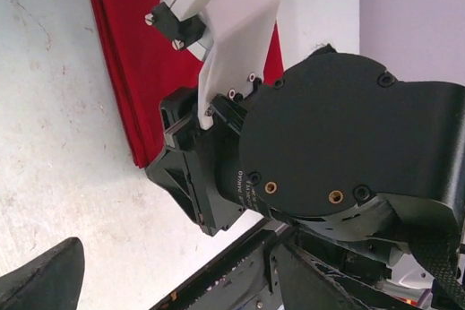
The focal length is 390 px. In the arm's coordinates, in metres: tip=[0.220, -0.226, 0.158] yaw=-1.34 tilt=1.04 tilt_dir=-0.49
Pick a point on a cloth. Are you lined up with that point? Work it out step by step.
Cloth: pixel (151, 69)
Where the gripper would land if lowered vertically: (7, 206)
Gap right in the picture ≈ 0.126 m
Gap up in the picture ≈ 0.098 m
Picture right, in the arm's axes = (cos(yaw), sin(yaw)) = (cos(-1.34), sin(-1.34)) = (0.229, -0.973)
Picture up, in the arm's axes = (-sin(yaw), cos(yaw)) = (0.973, 0.229)
Move = gap right × picture right + gap up × picture up = 0.126 × (0.229, -0.973) + 0.098 × (0.973, 0.229) = (0.124, -0.100) m
New position = tip + move = (0.220, -0.226) + (0.124, -0.100) = (0.344, -0.326) m
Distance to move = √(0.124² + (-0.100)²) = 0.159 m
Lined up (within 0.02 m)? 0.159 ≥ 0.02, so no
